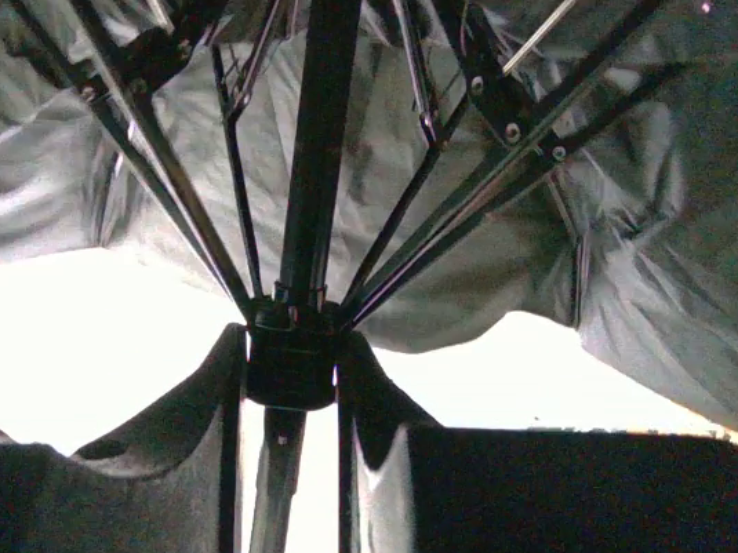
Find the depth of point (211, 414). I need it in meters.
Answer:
0.088 m.
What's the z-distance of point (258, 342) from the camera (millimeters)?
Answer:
124 mm.
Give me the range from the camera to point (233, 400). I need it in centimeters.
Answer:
9.4 cm.
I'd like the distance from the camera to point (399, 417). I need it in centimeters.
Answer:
8.8 cm.
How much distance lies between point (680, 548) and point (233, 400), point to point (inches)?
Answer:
2.9 in.
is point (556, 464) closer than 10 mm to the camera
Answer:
No.
